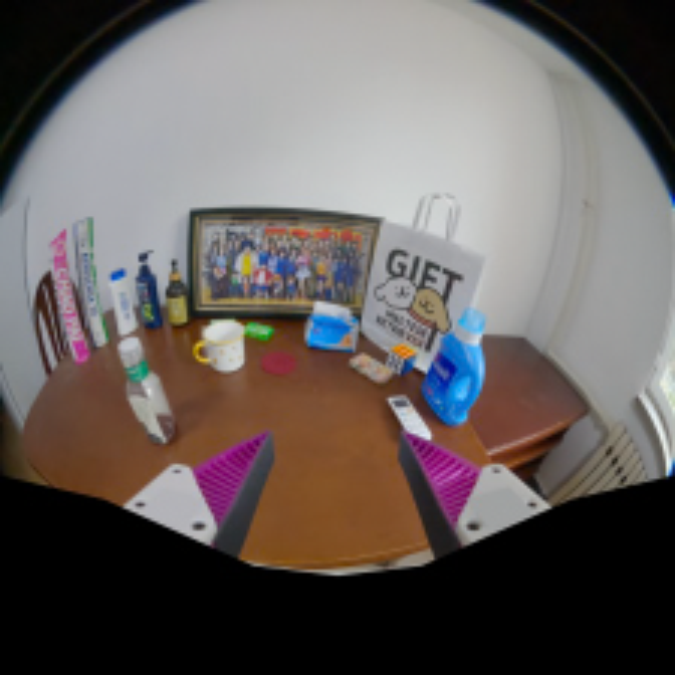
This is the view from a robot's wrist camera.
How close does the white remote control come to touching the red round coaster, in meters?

0.234 metres

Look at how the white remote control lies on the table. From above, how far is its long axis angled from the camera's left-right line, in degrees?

75 deg

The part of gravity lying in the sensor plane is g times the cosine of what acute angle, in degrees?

31 deg

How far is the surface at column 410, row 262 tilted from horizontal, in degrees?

88 deg

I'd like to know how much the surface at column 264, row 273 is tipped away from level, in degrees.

79 deg

